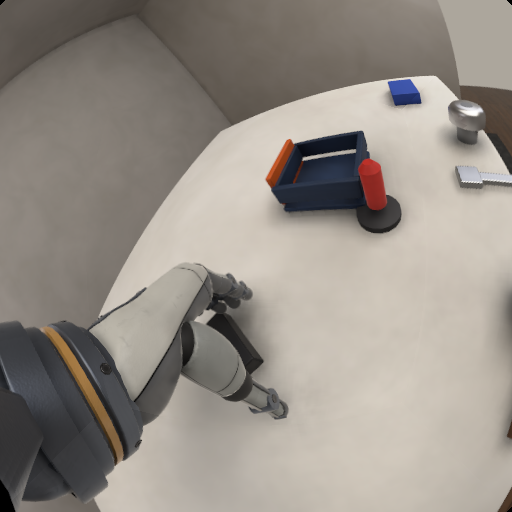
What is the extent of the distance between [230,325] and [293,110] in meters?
0.60

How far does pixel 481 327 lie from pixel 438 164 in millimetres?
205

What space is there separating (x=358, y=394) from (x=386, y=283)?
99 millimetres

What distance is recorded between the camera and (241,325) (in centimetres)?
23.1

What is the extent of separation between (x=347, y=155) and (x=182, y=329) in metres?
0.30

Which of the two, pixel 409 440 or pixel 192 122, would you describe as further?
pixel 192 122

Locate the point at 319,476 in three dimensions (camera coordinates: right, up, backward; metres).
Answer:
(0.051, -0.176, -0.102)

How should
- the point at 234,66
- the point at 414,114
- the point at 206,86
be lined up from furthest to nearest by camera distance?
the point at 206,86
the point at 234,66
the point at 414,114

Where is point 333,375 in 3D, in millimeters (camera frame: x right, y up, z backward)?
(64, -99, -152)

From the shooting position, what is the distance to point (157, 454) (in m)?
0.18

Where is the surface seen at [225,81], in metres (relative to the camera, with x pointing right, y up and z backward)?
(-0.317, 1.815, -1.721)

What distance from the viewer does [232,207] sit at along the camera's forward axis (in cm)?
37.9

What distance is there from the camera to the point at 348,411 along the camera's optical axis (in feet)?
0.42

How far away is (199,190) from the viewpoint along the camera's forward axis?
1.703ft

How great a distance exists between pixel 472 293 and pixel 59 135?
203.4cm

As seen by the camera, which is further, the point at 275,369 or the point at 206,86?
the point at 206,86

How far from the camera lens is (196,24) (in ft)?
3.71

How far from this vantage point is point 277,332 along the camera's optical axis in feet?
0.67

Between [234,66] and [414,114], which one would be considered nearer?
[414,114]

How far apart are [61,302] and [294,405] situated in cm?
172.5

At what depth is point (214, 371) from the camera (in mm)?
90

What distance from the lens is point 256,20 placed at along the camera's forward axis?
3.387ft

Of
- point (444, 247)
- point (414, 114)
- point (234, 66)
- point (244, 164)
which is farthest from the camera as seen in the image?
point (234, 66)
